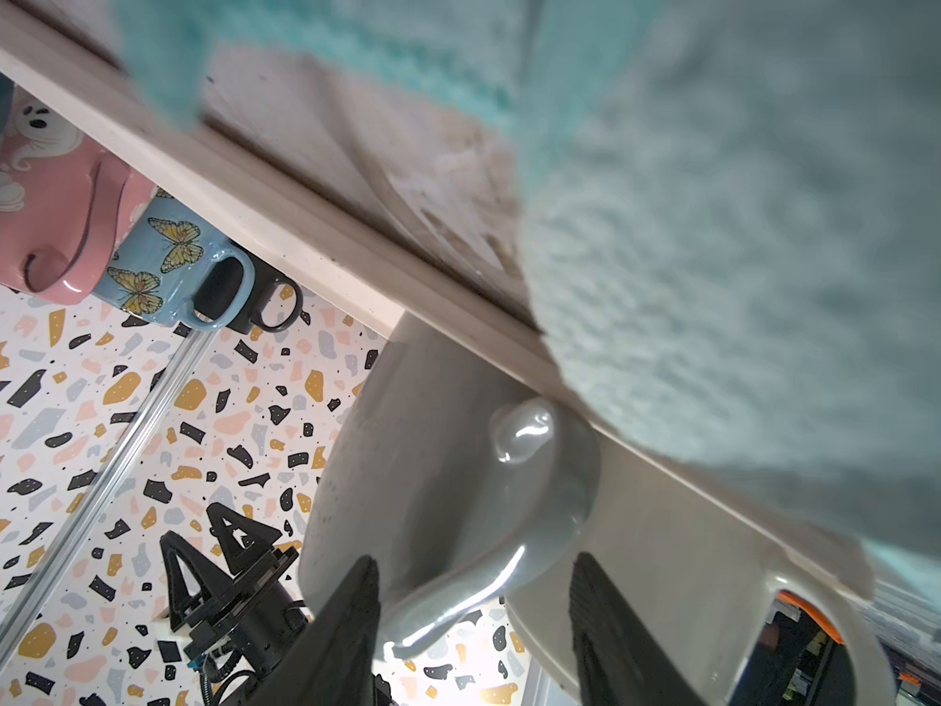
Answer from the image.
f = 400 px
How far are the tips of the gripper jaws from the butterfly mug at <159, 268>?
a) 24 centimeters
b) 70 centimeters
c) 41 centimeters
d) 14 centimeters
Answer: c
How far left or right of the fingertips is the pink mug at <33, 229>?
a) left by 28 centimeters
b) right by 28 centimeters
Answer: a
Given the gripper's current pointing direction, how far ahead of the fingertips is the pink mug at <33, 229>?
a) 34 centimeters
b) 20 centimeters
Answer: b
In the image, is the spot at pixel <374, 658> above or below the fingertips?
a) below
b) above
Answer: a
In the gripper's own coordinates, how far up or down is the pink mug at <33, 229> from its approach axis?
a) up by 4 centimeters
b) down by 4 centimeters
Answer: a
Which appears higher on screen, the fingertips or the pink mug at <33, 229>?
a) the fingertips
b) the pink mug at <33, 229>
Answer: b
